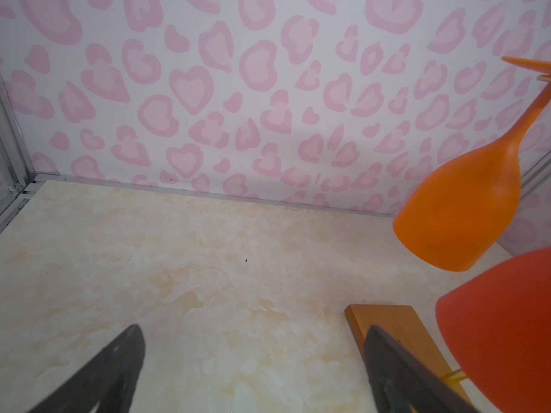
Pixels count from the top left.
Tell me the distance between the camera and point (324, 294).
A. 753 millimetres
B. 396 millimetres
B.
Tell me the distance between the camera and point (193, 139).
A. 797 millimetres
B. 440 millimetres
B.
Tell me the distance between the camera and point (156, 365).
A. 247 millimetres
B. 116 millimetres
A.
Tell me the distance between the camera and point (275, 59).
A. 199 millimetres
B. 784 millimetres
C. 395 millimetres
C.
